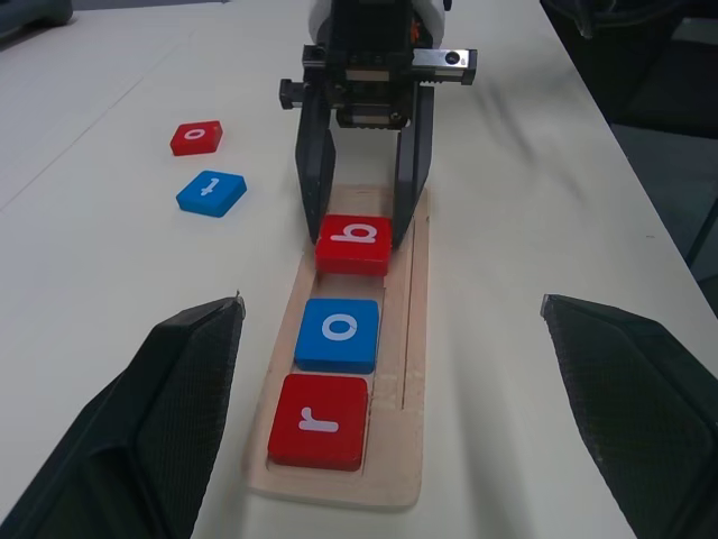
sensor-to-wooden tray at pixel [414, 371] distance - 16.8 centimetres
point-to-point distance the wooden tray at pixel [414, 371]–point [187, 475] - 10.9 centimetres
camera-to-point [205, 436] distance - 7.8 centimetres
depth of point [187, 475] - 7.1 centimetres
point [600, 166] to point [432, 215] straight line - 11.3 centimetres
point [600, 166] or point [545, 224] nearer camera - point [545, 224]
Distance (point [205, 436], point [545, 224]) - 19.5 centimetres
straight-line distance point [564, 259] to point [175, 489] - 18.8 centimetres
